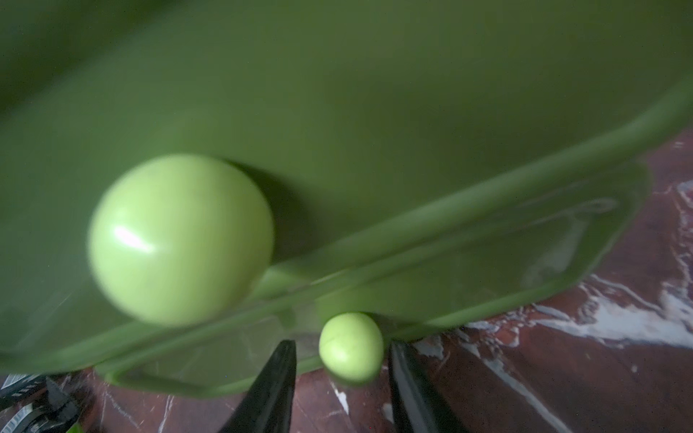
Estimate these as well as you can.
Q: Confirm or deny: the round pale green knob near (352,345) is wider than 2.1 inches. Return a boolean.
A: false
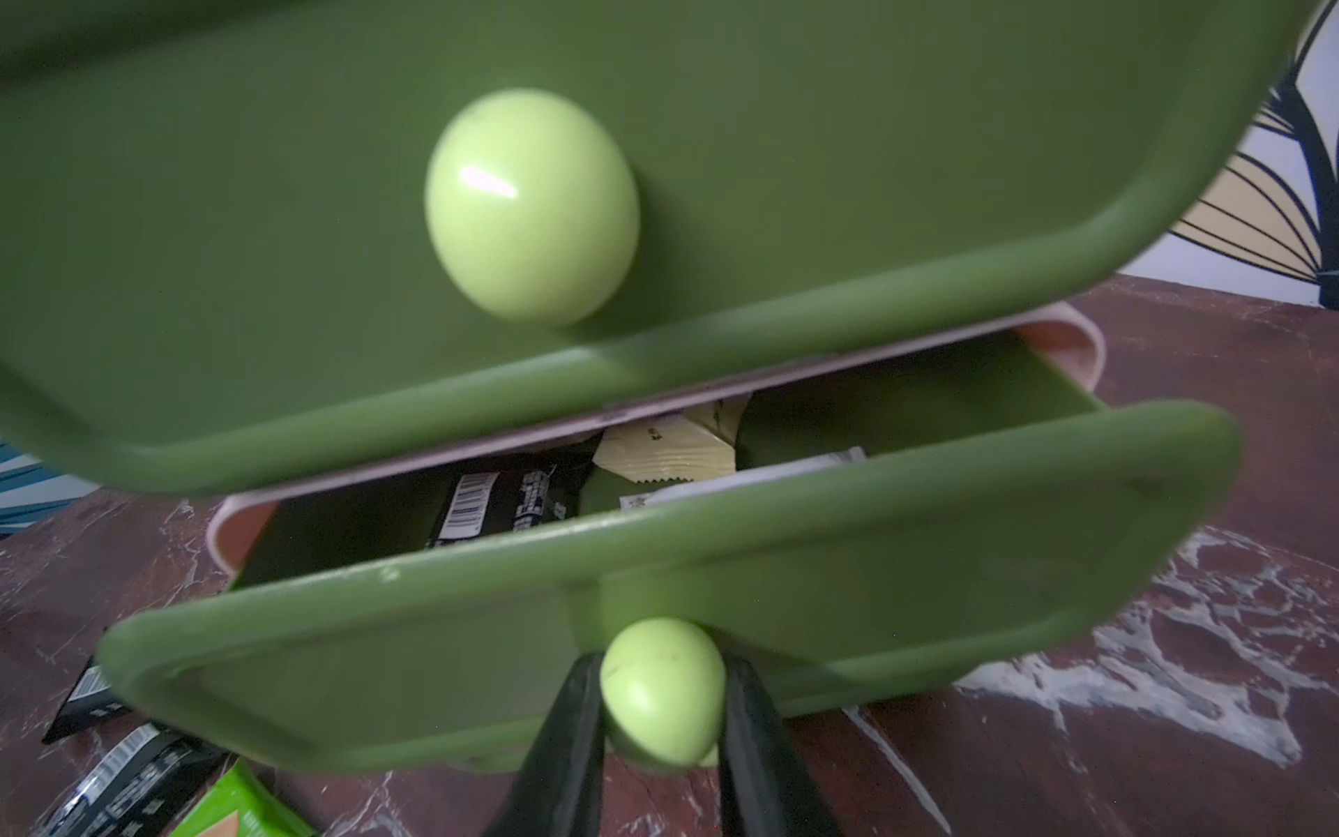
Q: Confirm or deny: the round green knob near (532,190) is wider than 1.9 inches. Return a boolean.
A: false
